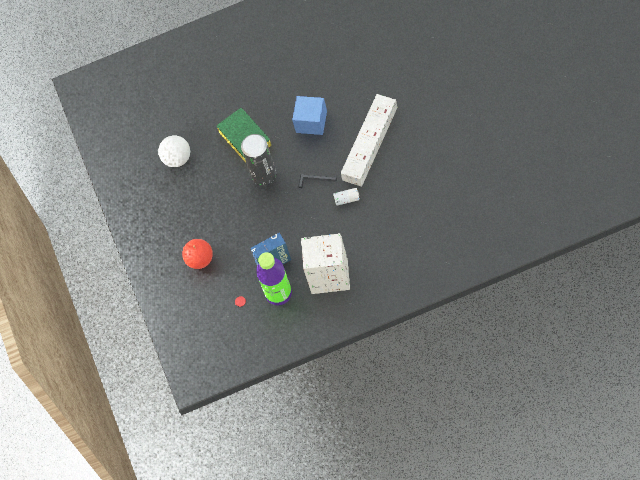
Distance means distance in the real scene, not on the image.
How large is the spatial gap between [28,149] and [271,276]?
1284 mm

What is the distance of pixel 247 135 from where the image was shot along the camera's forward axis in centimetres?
360.2

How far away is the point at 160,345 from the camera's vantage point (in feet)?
11.327

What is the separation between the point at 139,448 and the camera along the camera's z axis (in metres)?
4.017

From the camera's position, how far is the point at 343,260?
336.3 centimetres

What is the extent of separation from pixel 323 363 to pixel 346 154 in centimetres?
66.2

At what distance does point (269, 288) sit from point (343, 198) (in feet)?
0.881

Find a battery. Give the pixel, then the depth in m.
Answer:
(346,196), 3.515 m

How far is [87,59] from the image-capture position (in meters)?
4.503

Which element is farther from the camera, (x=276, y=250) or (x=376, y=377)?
(x=376, y=377)

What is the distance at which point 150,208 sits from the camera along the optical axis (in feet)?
11.778

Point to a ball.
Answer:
(174, 151)

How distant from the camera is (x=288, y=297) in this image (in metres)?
3.450

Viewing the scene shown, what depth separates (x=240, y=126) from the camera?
361.4 cm

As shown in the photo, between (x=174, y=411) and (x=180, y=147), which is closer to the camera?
(x=180, y=147)

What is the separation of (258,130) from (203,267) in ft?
1.067

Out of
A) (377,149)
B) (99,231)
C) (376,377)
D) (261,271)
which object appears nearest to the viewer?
(261,271)

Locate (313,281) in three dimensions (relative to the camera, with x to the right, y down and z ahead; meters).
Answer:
(-0.013, 0.082, 3.403)

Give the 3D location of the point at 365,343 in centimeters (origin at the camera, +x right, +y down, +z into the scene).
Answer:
(10.8, 24.5, 405.7)
